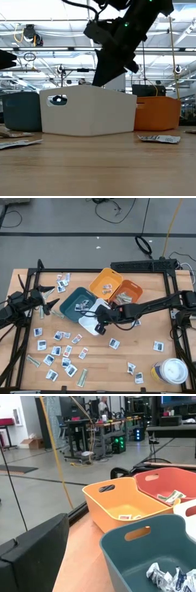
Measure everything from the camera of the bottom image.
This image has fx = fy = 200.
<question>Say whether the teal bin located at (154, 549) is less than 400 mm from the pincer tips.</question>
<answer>yes</answer>
